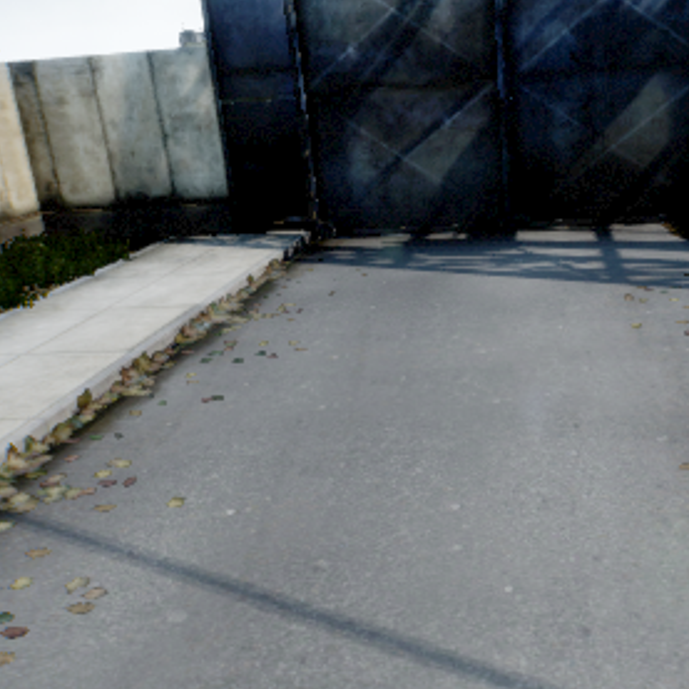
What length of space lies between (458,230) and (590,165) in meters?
2.83

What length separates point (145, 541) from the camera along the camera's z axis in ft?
19.8

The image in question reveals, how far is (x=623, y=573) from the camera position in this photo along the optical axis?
190 inches

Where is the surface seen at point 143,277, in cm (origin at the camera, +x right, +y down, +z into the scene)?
(-319, -113, 1352)

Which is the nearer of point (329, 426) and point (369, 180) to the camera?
point (329, 426)

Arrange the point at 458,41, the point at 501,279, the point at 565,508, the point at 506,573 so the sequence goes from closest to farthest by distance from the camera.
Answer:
the point at 506,573
the point at 565,508
the point at 501,279
the point at 458,41

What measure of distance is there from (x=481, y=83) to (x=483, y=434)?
9554mm

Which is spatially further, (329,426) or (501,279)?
(501,279)

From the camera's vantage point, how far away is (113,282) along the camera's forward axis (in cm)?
1339

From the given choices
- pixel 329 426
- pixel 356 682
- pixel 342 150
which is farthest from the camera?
pixel 342 150

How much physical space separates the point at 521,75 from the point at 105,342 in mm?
8869

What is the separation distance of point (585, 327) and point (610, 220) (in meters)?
6.24

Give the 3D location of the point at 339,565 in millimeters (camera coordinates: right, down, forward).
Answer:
(-1, 1453, 5373)

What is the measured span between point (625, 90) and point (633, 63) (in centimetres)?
49

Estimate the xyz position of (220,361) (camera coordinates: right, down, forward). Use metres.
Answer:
(-1.39, 0.18, 9.63)

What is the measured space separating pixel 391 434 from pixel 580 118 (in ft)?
31.1

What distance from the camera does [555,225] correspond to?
15.0 metres

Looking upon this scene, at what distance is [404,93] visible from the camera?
14.9 meters

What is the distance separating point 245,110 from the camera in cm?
1566

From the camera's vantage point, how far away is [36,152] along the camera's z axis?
17012 mm

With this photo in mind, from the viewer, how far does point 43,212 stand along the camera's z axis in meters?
17.4

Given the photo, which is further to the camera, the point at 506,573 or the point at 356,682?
the point at 506,573

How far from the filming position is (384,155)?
15321 millimetres
